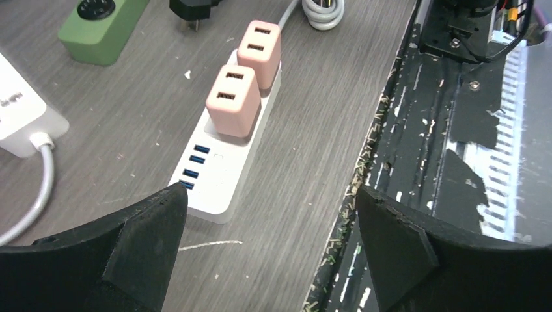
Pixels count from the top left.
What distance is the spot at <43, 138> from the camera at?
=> about 236 mm
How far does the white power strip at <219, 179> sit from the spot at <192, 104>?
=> about 101 mm
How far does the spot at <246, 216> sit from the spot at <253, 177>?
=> about 35 mm
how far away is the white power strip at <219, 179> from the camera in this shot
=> about 211 mm
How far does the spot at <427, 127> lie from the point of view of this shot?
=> about 273 mm
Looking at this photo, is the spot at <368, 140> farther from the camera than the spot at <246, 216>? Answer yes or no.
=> yes
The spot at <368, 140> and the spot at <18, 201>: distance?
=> about 307 mm
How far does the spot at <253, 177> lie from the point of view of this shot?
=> about 246 mm
